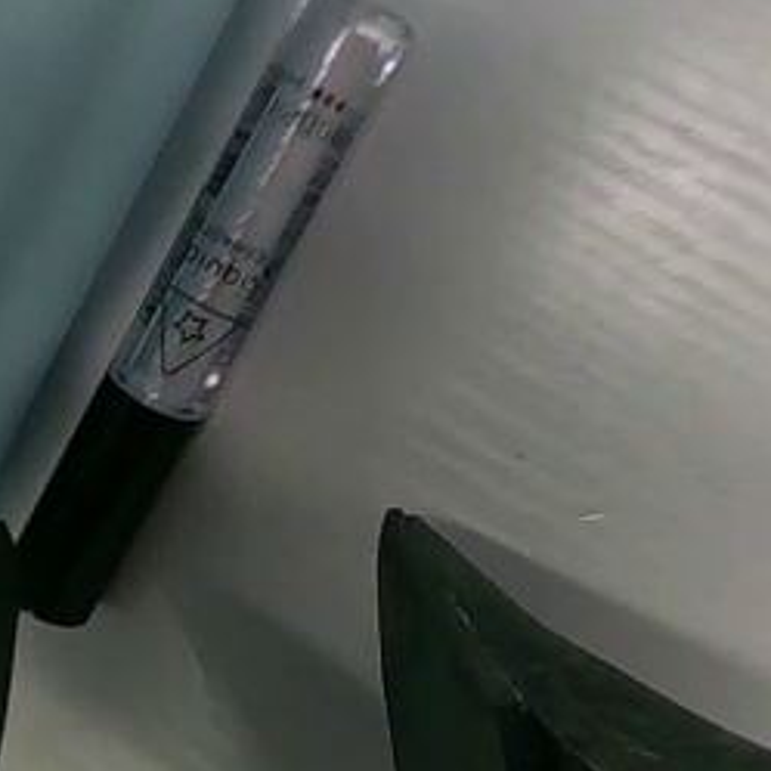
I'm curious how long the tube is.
It measures roughly 9.1 cm.

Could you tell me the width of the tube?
That'd be about 1.4 cm.

